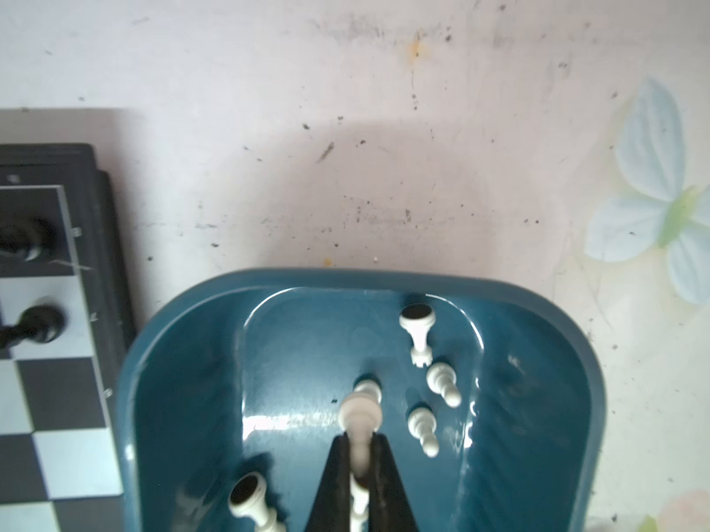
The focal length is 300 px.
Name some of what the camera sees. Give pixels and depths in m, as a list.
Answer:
- white chessman (360, 415): 0.099 m

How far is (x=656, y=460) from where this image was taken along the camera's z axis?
7.07 inches

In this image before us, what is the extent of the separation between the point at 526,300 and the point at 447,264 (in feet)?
0.217

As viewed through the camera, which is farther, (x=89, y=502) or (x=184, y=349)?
(x=89, y=502)

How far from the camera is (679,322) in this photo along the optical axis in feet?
0.546

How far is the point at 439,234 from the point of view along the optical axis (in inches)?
6.11

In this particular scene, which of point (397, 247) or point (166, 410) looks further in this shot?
point (397, 247)

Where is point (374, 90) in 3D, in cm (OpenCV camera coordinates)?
(0.9, -7.7, 14.5)

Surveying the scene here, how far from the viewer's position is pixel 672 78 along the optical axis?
0.148m

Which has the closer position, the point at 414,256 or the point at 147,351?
the point at 147,351

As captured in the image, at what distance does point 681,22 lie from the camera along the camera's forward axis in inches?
5.69

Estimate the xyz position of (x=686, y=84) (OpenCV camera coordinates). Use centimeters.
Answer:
(16.3, -8.4, 14.8)

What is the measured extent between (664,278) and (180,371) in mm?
247

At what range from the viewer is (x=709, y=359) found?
0.170 meters

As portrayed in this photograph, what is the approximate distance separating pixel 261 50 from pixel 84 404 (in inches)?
6.96

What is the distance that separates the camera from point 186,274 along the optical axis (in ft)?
0.505

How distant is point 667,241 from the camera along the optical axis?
0.159 meters

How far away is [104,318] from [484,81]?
0.673ft
